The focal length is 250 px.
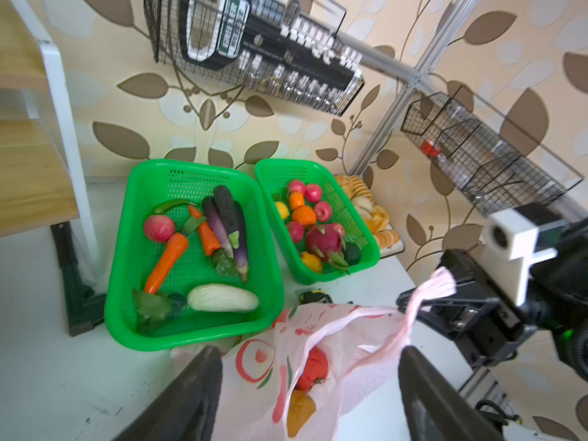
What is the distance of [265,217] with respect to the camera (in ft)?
1.846

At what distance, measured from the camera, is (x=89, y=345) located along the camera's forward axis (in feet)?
1.308

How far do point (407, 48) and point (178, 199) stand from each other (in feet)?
2.408

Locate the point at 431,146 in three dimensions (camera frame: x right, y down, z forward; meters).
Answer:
(0.356, -0.179, 0.609)

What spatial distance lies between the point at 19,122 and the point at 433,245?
0.974m

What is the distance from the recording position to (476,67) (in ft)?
2.061

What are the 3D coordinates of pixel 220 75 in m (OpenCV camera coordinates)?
(-0.116, -0.218, 0.404)

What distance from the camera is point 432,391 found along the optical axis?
0.222 feet

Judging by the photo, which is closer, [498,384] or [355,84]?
[355,84]

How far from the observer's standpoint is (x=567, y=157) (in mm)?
496

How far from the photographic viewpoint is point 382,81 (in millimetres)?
740

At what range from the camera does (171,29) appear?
0.337m

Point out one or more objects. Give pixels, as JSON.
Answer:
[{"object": "red tomato", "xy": [314, 366]}]

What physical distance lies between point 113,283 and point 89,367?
0.125 metres

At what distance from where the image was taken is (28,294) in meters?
0.412

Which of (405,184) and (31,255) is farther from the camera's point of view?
(405,184)

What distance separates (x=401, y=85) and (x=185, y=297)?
835 mm

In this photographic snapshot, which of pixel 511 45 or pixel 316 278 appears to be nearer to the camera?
pixel 316 278
